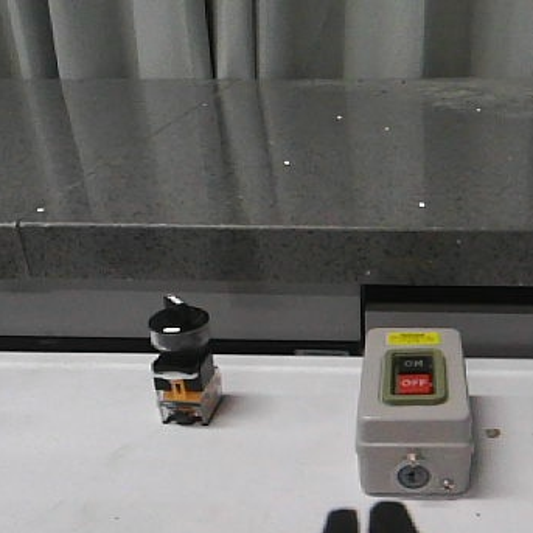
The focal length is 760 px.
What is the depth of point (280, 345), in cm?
53.9
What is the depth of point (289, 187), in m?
0.557
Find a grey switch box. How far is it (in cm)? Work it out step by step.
Pixel: (412, 415)
Opposite edges: (358, 411), (470, 411)
Size in pixels = 470 - 358 = 112 px
Real size ≈ 5.5 cm
Depth = focal length · real size / size in pixels = 760 · 5.5 / 112 = 37.3 cm
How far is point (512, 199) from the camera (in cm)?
52.2
